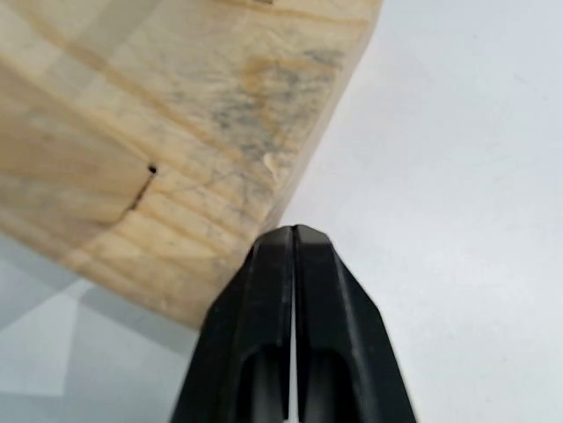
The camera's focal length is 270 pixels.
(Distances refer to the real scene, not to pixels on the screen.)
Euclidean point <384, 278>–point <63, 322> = 11.6 cm
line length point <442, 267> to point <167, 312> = 10.1 cm
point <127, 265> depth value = 8.5 cm
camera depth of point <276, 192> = 9.2 cm
